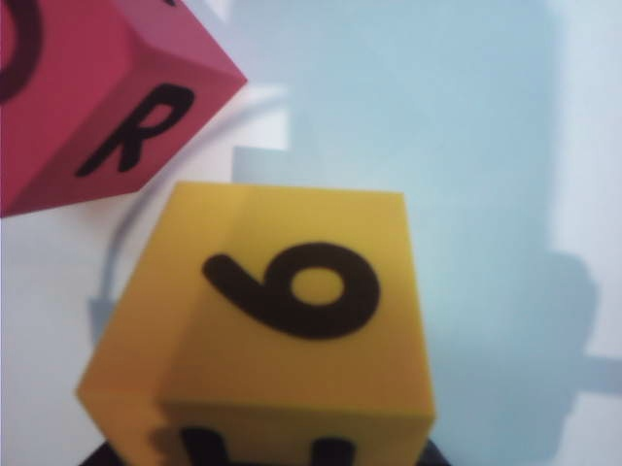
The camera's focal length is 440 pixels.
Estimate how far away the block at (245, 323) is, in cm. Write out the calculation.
Physical span: about 4.7 cm
Edge pixels: (109, 323), (421, 325)
Span in the image = sqrt((421 - 109)^2 + (325 - 323)^2) = 312 px
Distance from the camera = focal length * physical span / span in the image = 440 * 4.7 / 312 = 6.6 cm
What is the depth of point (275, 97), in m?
0.124
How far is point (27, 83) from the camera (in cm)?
8.3
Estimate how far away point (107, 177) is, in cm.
11.1
